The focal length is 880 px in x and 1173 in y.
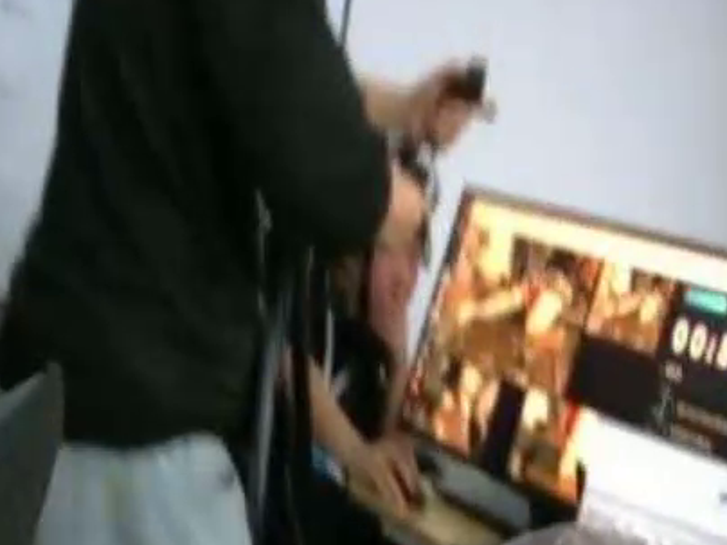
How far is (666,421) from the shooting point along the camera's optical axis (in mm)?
1359

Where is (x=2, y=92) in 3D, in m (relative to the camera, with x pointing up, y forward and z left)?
(0.350, 2.306, 0.947)

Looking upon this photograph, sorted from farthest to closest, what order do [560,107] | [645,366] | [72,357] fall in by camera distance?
[560,107] → [645,366] → [72,357]

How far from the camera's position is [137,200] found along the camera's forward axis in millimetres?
1005

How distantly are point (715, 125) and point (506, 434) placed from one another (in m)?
3.724

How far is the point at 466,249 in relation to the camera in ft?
5.796

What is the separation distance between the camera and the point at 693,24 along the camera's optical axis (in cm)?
460.9

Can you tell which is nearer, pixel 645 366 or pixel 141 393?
pixel 141 393

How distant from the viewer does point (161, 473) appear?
3.392ft

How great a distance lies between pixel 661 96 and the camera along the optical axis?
4.509 m

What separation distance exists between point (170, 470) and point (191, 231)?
0.217 meters

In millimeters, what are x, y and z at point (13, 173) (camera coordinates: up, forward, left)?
(197, 2340, 939)

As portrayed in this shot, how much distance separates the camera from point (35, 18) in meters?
2.337

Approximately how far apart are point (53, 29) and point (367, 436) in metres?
1.230

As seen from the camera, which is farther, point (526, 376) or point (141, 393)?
point (526, 376)

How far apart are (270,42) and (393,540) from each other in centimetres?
96.2

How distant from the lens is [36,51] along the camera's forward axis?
2349mm

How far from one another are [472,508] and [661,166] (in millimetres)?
3195

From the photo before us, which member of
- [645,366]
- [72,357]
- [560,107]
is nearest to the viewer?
[72,357]

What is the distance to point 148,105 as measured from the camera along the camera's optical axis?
0.996m

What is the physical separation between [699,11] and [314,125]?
4.128 metres

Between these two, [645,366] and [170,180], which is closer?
[170,180]

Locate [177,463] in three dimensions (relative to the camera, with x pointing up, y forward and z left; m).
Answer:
(-0.174, 1.044, 0.228)
